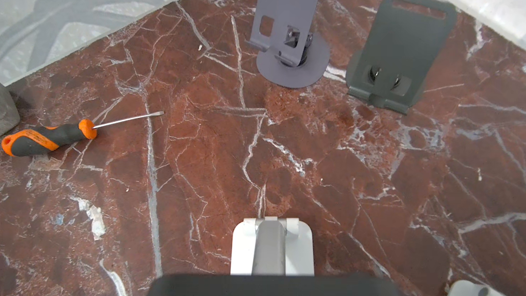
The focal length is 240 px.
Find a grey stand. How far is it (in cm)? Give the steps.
Position in the image: (388, 68)
Opposite edges: (369, 35), (432, 64)
Size in pixels = √((432 - 369)² + (64 - 35)²) = 69 px
True size ≈ 5.8 cm
Distance from the camera = focal length · true size / size in pixels = 240 · 5.8 / 69 = 20.2 cm
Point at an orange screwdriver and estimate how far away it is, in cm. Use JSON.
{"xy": [39, 139], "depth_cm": 23.5}
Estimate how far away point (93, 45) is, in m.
0.31
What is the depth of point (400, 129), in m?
0.24
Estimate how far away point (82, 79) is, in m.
0.29
